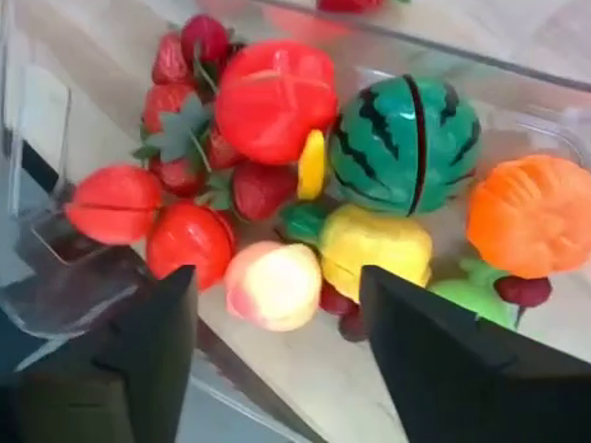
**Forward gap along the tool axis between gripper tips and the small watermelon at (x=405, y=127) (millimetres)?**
61 millimetres

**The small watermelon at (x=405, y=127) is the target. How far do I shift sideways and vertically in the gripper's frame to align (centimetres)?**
4.7 centimetres right, 3.1 centimetres up

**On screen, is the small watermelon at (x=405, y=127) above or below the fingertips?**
above

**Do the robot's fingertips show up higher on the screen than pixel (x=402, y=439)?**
yes

